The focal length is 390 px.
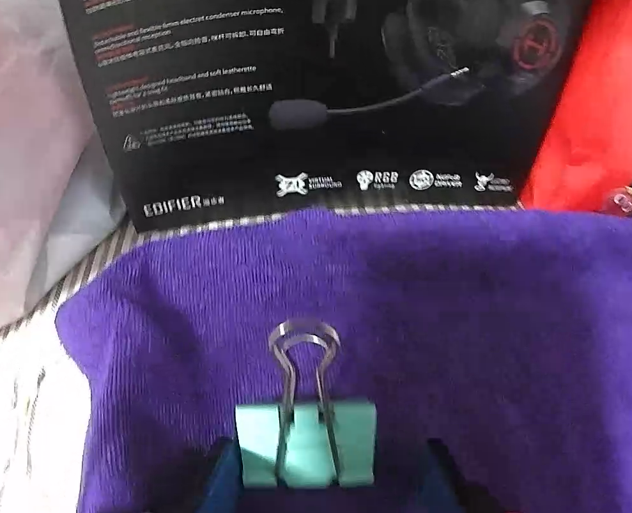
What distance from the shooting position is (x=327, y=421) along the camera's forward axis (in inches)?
4.09

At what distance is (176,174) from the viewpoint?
0.546ft

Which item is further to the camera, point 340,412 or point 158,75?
point 158,75

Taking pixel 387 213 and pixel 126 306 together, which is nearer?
pixel 126 306

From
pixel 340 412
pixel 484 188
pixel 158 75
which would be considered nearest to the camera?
pixel 340 412

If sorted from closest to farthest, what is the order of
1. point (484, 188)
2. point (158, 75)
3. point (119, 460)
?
point (119, 460) → point (158, 75) → point (484, 188)

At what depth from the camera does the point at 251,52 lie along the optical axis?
0.434 feet

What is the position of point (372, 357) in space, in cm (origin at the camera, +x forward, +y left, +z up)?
(13.7, -2.1, -3.6)

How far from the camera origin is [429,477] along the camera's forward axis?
0.092 metres

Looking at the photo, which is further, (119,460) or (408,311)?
(408,311)

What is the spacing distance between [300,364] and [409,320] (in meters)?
0.045

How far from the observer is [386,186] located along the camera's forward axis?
189 mm

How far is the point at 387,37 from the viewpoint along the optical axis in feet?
0.437

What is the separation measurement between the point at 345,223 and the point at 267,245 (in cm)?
2.8

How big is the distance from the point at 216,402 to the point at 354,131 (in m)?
0.122

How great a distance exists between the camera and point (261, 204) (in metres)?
0.187

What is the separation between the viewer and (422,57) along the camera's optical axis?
140mm

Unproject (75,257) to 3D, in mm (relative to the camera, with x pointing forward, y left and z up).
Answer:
(172, 121, 6)

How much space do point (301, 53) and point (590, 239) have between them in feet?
0.480

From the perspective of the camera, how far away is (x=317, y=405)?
106 mm

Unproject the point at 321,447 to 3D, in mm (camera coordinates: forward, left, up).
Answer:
(104, -1, -55)

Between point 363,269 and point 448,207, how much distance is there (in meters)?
0.087

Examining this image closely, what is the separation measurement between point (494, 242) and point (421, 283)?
0.035 metres
